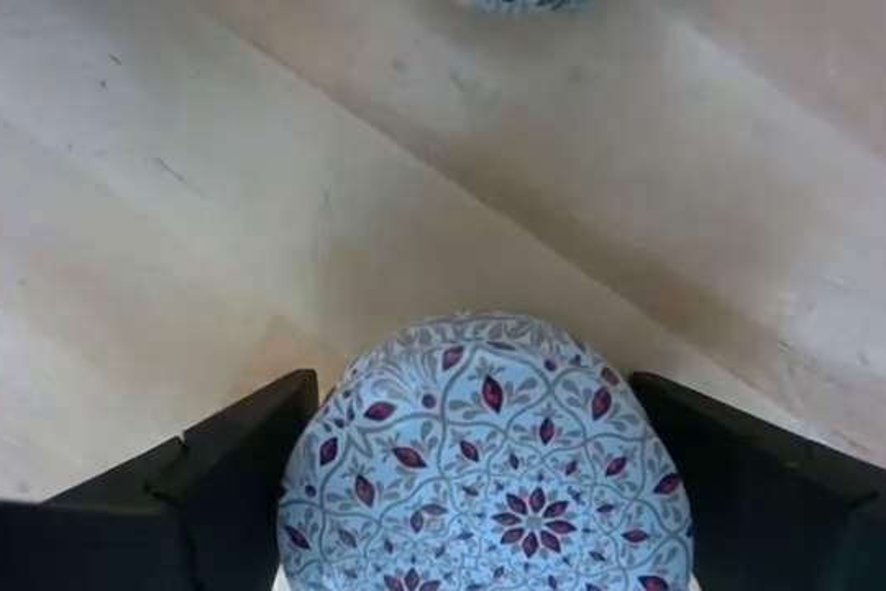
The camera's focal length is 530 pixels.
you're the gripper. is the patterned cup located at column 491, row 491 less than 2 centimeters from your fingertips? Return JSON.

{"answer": false}

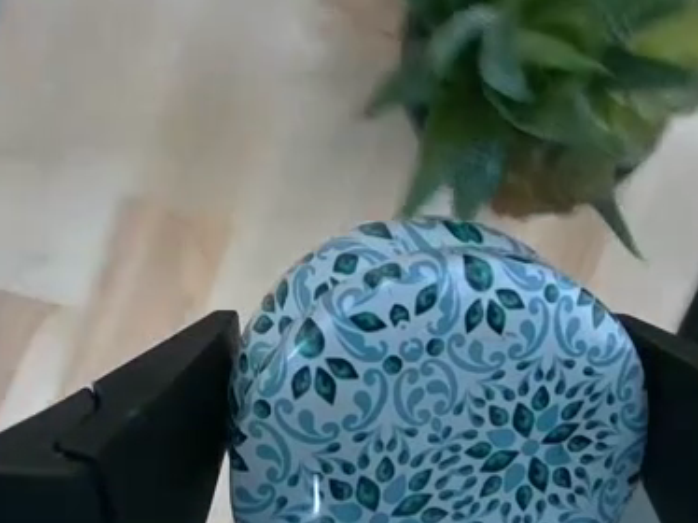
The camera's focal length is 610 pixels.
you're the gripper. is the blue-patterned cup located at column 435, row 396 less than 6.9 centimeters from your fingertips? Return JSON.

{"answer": true}

